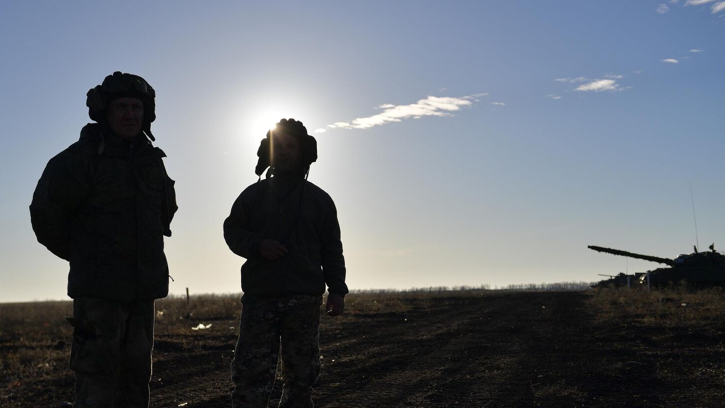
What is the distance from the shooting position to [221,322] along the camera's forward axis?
60.6 feet

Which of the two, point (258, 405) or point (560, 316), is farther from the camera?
point (560, 316)

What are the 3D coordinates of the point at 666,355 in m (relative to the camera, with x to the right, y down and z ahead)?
(3.84, 1.92, 8.60)

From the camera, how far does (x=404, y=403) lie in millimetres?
6125

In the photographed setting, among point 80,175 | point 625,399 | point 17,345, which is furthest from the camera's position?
point 17,345

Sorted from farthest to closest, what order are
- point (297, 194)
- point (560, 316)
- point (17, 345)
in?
point (560, 316), point (17, 345), point (297, 194)

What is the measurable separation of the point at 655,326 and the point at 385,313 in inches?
413

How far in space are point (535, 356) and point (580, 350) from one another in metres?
0.88

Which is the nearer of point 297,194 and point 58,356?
point 297,194

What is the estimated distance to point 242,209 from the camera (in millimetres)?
4512

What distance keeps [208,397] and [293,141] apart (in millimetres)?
3572

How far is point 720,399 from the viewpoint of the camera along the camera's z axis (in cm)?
567

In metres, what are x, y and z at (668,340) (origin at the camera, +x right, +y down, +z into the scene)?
(4.62, 2.07, 10.27)

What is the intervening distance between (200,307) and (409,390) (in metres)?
20.4

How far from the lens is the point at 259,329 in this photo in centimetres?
417

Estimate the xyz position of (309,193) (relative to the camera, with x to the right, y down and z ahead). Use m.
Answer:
(-0.37, -0.07, 4.55)

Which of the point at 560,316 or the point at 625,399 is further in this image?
the point at 560,316

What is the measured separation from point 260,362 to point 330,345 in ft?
26.3

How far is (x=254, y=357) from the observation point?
4.13 m

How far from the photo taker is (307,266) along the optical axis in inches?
169

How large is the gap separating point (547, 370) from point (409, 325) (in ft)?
29.6

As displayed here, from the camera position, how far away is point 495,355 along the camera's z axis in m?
9.82

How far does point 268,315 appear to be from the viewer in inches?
165
